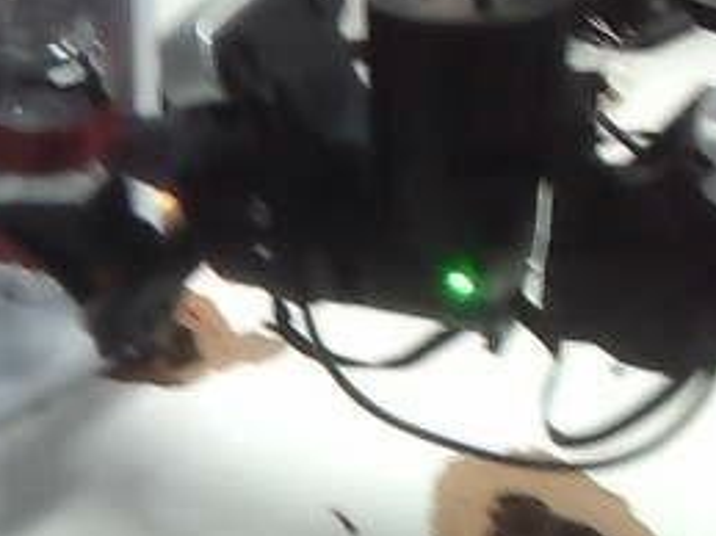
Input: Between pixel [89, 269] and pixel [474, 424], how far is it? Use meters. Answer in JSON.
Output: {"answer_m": 0.223}
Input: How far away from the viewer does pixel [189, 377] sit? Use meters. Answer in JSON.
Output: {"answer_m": 0.599}
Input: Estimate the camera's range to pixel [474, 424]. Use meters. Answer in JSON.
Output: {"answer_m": 0.591}
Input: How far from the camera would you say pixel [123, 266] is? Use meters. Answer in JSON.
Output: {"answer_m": 0.439}
